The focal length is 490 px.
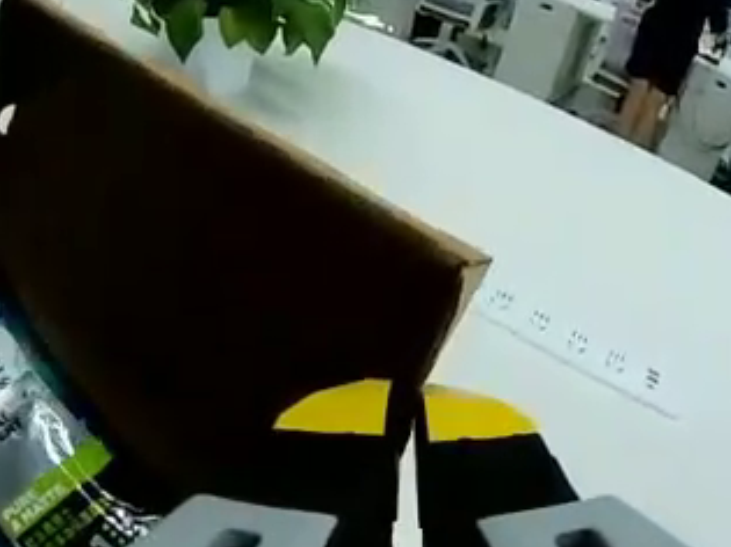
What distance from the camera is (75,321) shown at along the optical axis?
207 millimetres

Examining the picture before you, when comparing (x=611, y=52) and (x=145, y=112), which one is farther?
(x=611, y=52)

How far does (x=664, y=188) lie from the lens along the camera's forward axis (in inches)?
27.30

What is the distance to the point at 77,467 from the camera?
20.3 centimetres

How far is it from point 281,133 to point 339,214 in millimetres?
519

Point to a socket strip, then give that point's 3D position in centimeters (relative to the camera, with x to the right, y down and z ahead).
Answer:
(578,325), at (20.1, 5.7, 43.7)

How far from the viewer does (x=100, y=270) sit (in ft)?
0.605

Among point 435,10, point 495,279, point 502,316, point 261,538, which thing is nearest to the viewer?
point 261,538

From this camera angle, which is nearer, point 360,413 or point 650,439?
point 360,413

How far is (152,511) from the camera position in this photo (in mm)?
197

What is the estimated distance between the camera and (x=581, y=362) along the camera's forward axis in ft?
1.317

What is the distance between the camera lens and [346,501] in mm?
72

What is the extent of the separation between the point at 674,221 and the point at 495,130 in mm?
319

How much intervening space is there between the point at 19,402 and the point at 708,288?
68.5 centimetres

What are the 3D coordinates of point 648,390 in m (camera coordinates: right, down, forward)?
(0.249, 0.119, 0.383)

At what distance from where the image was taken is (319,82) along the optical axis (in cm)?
75.2

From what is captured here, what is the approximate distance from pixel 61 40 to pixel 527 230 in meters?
0.497

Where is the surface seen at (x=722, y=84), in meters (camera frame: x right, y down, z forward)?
(1.965, -0.938, 2.009)
